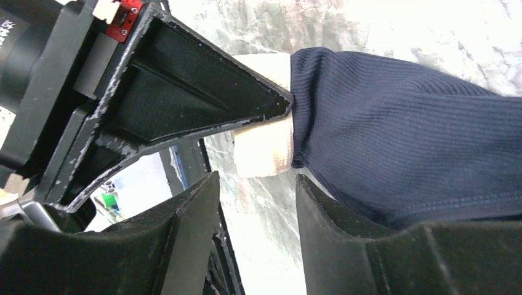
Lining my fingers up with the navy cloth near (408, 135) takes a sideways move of 7.0 centimeters to the right.
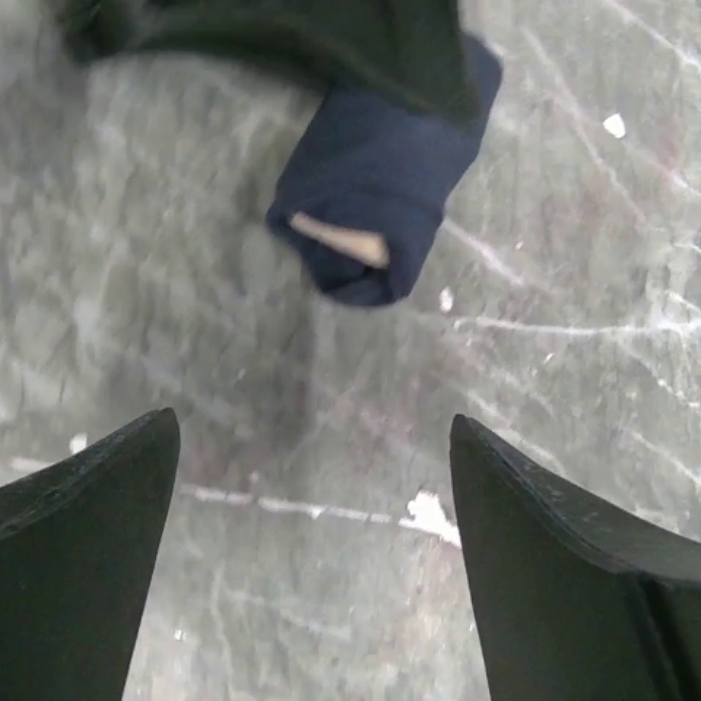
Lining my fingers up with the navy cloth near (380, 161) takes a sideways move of 1.8 centimeters to the right.
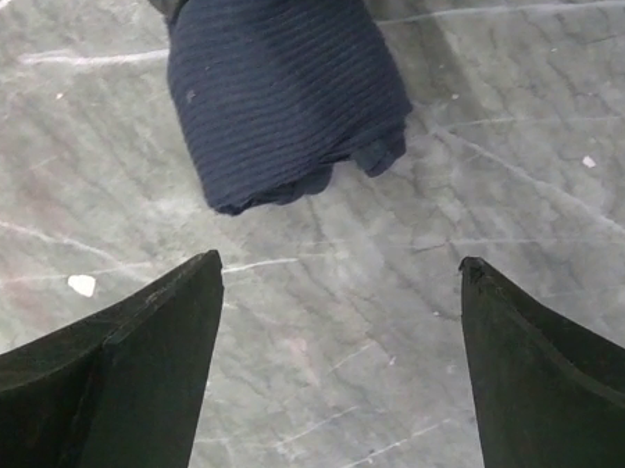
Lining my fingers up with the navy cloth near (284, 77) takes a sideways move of 1.2 centimeters to the left.
